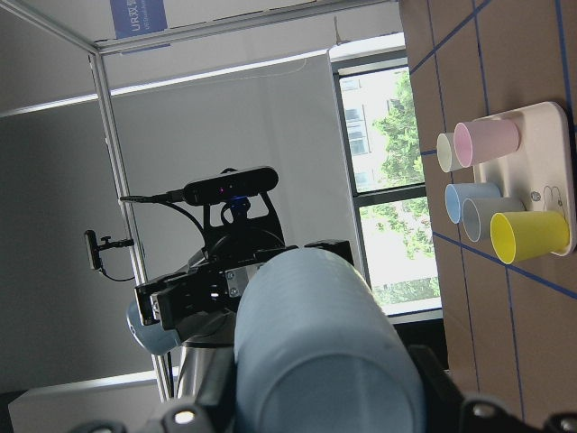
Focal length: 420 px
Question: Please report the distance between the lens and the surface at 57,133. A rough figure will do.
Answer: 233 cm

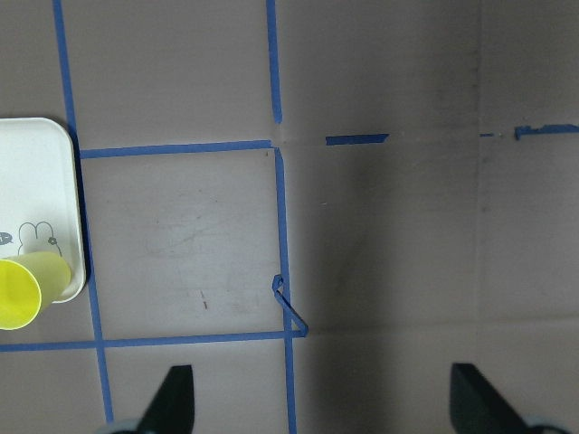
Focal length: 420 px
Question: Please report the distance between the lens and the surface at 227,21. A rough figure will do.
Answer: 47 cm

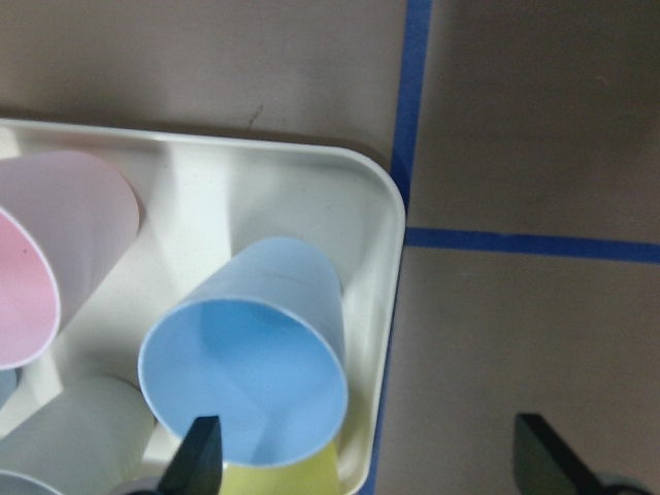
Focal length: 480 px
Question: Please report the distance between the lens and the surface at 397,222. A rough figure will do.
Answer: 22 cm

